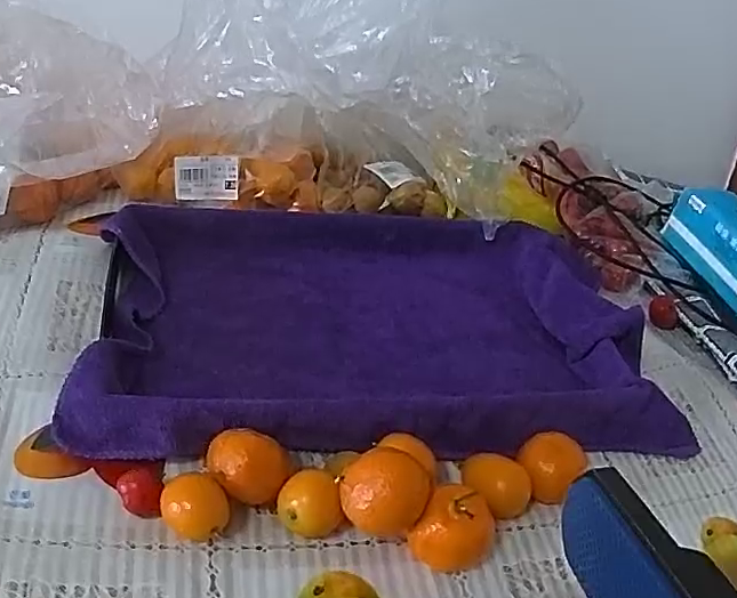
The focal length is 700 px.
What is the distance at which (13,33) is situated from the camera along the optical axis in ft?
1.370

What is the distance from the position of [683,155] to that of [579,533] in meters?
0.795

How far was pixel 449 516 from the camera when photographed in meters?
0.321

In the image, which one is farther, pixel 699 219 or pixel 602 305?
pixel 699 219

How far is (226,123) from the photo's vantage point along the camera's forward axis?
0.531 m

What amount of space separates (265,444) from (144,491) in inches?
2.55

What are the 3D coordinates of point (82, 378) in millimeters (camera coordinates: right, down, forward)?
(-149, 43, 348)

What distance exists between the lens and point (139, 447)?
34.4cm

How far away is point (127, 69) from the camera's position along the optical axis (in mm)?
435

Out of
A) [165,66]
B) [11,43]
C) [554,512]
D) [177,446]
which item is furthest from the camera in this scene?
[165,66]

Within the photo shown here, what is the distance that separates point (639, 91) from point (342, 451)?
571mm

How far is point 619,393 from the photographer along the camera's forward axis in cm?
41.6

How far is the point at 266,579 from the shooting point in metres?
0.313

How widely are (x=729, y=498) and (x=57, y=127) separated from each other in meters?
0.513

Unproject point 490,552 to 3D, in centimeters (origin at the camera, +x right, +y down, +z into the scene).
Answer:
(6.7, 13.3, 34.9)

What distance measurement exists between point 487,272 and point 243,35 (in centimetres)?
26.8

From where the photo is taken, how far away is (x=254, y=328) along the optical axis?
0.460 metres

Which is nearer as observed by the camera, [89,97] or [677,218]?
[89,97]

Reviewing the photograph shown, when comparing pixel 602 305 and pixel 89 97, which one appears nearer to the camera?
pixel 89 97

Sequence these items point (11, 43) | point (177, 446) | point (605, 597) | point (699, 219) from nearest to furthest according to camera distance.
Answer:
point (605, 597) → point (177, 446) → point (11, 43) → point (699, 219)

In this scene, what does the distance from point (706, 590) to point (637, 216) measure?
0.612 meters

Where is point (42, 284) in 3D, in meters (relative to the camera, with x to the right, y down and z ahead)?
(-0.228, -0.009, 0.457)

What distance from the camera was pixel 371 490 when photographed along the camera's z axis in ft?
1.036
